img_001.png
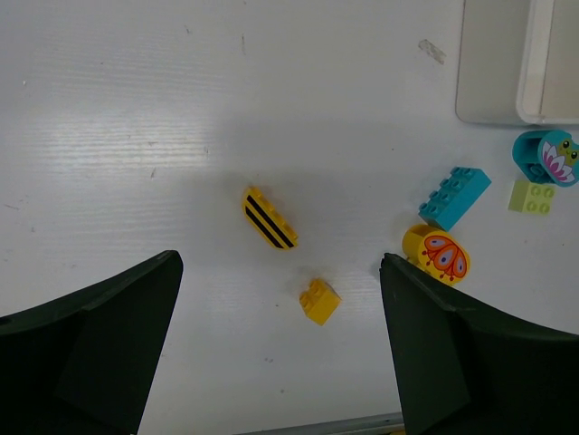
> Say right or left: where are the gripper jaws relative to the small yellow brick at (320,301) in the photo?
left
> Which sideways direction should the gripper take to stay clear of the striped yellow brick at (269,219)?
right
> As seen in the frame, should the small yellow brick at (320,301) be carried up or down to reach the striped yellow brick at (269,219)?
up
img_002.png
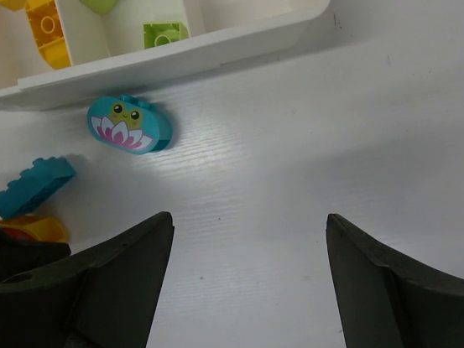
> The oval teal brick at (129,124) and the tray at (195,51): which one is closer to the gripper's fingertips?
the tray
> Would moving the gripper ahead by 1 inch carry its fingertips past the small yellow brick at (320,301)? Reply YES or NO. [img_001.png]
NO
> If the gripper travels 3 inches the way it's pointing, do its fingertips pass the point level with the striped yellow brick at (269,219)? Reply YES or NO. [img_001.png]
NO
